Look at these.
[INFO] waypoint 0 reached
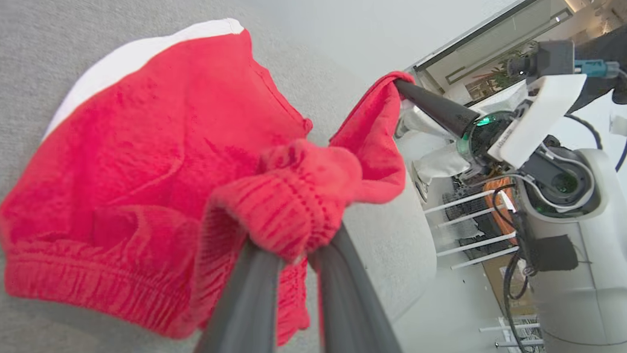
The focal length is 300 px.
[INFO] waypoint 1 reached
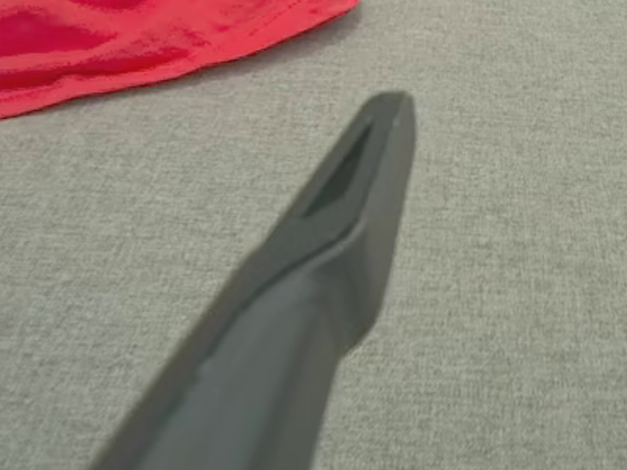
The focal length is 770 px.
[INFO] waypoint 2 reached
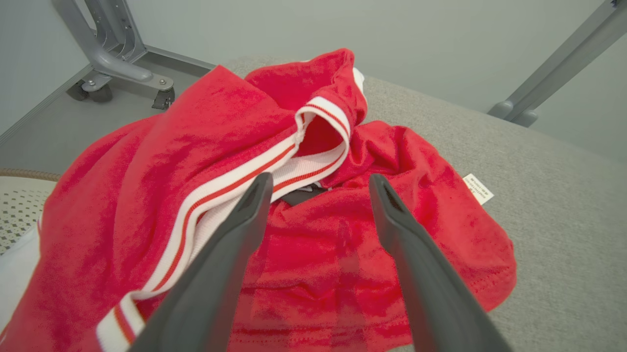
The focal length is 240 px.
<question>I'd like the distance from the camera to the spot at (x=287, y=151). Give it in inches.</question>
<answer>5.6 inches.</answer>
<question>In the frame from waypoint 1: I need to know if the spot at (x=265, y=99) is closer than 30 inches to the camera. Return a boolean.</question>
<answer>true</answer>
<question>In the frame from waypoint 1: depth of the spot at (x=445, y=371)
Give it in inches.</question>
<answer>Maybe 8.6 inches.</answer>
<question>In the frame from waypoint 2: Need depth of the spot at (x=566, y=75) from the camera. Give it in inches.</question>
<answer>Depth: 18.2 inches.</answer>
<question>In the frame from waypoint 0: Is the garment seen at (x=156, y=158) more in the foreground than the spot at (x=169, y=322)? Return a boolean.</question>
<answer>false</answer>
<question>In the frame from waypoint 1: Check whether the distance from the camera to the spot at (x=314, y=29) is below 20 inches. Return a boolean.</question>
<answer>true</answer>
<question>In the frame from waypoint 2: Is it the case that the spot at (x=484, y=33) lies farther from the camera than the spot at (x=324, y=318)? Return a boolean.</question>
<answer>true</answer>
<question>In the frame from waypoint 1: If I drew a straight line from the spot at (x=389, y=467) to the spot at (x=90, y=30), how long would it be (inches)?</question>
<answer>Around 8.1 inches, point to point.</answer>
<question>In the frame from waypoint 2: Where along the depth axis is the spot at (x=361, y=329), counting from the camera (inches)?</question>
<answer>Somewhere near 5.1 inches.</answer>
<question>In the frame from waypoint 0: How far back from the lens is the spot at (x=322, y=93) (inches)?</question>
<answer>Looks like 19.5 inches.</answer>
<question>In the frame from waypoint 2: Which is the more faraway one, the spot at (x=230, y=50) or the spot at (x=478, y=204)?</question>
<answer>That's the spot at (x=230, y=50).</answer>
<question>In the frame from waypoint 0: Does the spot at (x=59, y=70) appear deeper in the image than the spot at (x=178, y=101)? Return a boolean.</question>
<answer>false</answer>
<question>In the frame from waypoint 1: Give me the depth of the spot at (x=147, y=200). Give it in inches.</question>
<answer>It's 10.6 inches away.</answer>
